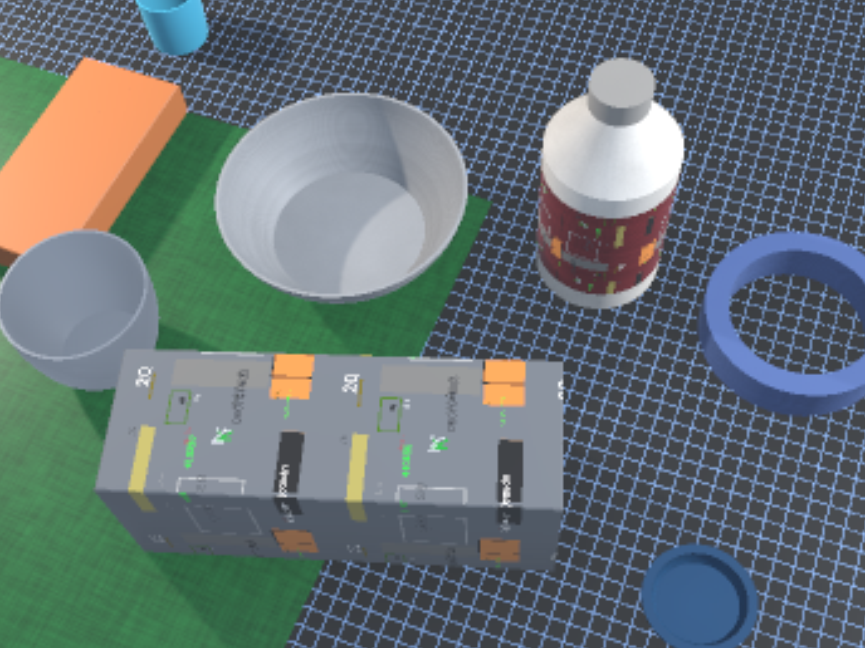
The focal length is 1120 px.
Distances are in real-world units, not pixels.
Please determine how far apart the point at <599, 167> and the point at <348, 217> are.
17.8 cm.

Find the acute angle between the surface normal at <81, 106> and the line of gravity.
0 degrees.

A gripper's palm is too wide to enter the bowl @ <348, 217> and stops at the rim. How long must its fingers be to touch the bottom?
4.1 cm.

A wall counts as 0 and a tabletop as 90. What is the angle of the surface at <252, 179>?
30 degrees.

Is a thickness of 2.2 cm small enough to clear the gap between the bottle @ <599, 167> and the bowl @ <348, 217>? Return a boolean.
True

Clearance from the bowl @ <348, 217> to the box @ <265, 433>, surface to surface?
5.4 cm.

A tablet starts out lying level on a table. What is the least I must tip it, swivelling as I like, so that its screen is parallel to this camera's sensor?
31 degrees.

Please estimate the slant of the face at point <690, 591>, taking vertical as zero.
90 degrees.

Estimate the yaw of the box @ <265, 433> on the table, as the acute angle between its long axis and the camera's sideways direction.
3 degrees.

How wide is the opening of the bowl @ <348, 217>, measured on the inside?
13.6 cm.

